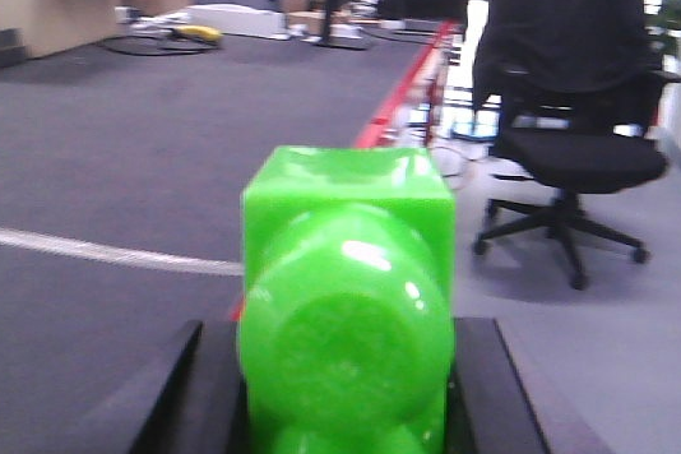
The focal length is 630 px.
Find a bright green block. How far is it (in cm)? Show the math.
Pixel: (346, 324)
Endpoints: (240, 329), (452, 333)
Apparent span = √((452 − 240)² + (333 − 329)²) = 212 px
Real span ≈ 3.0 cm
Depth = focal length × real span ÷ apparent span = 630 × 3.0 ÷ 212 = 8.9 cm
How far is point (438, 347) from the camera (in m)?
0.09
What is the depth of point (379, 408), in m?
0.09
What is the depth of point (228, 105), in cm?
131.0
